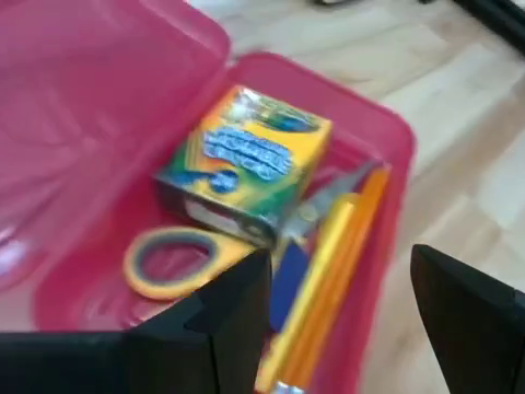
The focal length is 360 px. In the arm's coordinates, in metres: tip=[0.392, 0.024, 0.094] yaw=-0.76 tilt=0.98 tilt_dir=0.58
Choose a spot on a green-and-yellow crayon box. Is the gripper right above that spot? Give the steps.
Green-and-yellow crayon box: at (245, 159)
Where the gripper would land: (273, 332)
Gap right in the picture ≈ -0.027 m
Gap up in the picture ≈ 0.088 m
Picture right, in the arm's axes = (cos(yaw), sin(yaw)) = (cos(-0.76), sin(-0.76)) = (0.725, -0.689)
Picture up, in the arm's axes = (-sin(yaw), cos(yaw)) = (0.689, 0.725)
Move = gap right * picture right + gap up * picture up = -0.027 * (0.725, -0.689) + 0.088 * (0.689, 0.725) = (0.041, 0.082) m
Goal = tip + move = (0.392, 0.024) + (0.041, 0.082) = (0.433, 0.106) m
Length of the move = sqrt(0.041^2 + 0.082^2) = 0.092 m
Lined up (within 0.02 m)? 0.092 >= 0.02, so no
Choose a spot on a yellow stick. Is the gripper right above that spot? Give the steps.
Yellow stick: at (333, 246)
Where the gripper would land: (273, 332)
Gap right in the picture ≈ 0.032 m
Gap up in the picture ≈ 0.049 m
Picture right, in the arm's axes = (cos(yaw), sin(yaw)) = (cos(-0.76), sin(-0.76)) = (0.725, -0.689)
Picture up, in the arm's axes = (-sin(yaw), cos(yaw)) = (0.689, 0.725)
Move = gap right * picture right + gap up * picture up = 0.032 * (0.725, -0.689) + 0.049 * (0.689, 0.725) = (0.057, 0.013) m
Goal = tip + move = (0.392, 0.024) + (0.057, 0.013) = (0.449, 0.037) m
Length of the move = sqrt(0.057^2 + 0.013^2) = 0.058 m
Lined up (within 0.02 m)? 0.058 >= 0.02, so no
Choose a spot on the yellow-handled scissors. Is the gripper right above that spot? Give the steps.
Yellow-handled scissors: at (175, 263)
Where the gripper would land: (273, 332)
Gap right in the picture ≈ -0.054 m
Gap up in the picture ≈ 0.035 m
Picture right, in the arm's axes = (cos(yaw), sin(yaw)) = (cos(-0.76), sin(-0.76)) = (0.725, -0.689)
Picture up, in the arm's axes = (-sin(yaw), cos(yaw)) = (0.689, 0.725)
Move = gap right * picture right + gap up * picture up = -0.054 * (0.725, -0.689) + 0.035 * (0.689, 0.725) = (-0.015, 0.063) m
Goal = tip + move = (0.392, 0.024) + (-0.015, 0.063) = (0.377, 0.087) m
Length of the move = sqrt((-0.015)^2 + 0.063^2) = 0.065 m
Lined up (within 0.02 m)? 0.065 >= 0.02, so no
